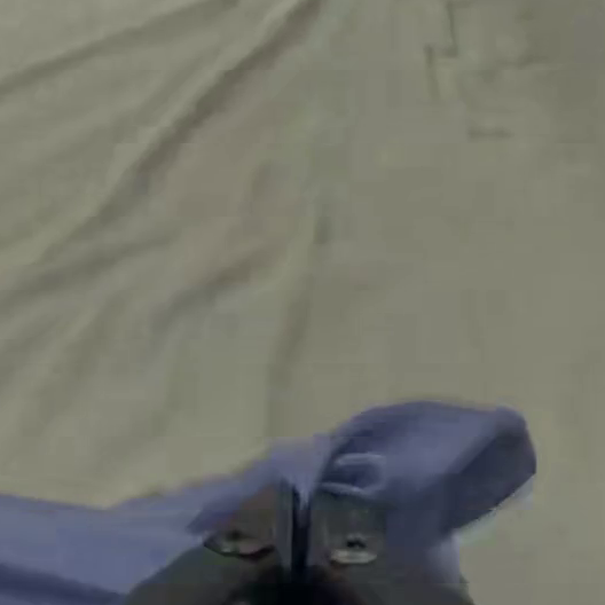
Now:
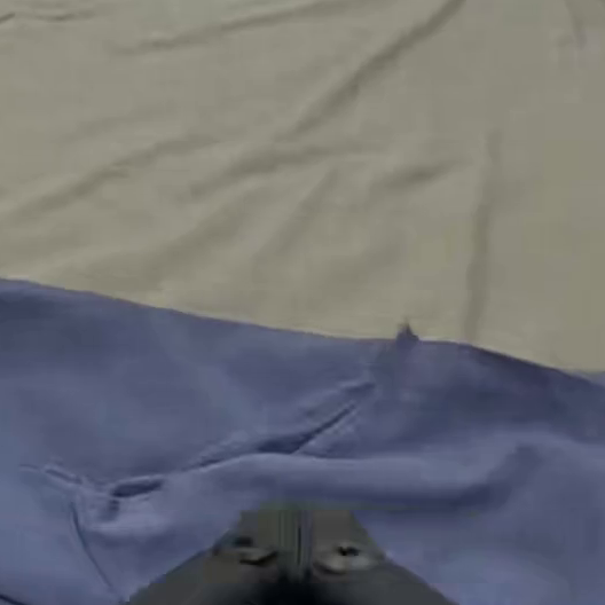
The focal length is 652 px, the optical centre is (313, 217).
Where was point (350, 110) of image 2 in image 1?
[168, 187]
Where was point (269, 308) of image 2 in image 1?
[54, 489]
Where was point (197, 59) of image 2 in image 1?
[10, 122]
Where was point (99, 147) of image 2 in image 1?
out of view
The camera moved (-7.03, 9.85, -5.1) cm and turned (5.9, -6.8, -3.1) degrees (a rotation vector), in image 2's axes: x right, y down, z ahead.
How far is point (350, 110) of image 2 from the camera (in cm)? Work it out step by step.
In image 1: (168, 187)
Lens distortion: small
Corrected for the turn = (168, 187) rotated by (-5.9, 6.8, 3.1) degrees = (247, 249)
Parallax in y = 249 - 110 = 139 px
Pixels from centre = 249 - 217 = 32 px
Depth = (focal length · move down - pixels from centre · move ahead) / parallax = (652 · 9.85 - 32 · (-5.1)) / 139 = (6422.2 - (-163.2)) / 139 = 6585.4 / 139 = 47.4 cm
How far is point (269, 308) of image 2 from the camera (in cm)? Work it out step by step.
In image 1: (54, 489)
Lens distortion: too large to triangulate
Depth ≈ 31.0 cm
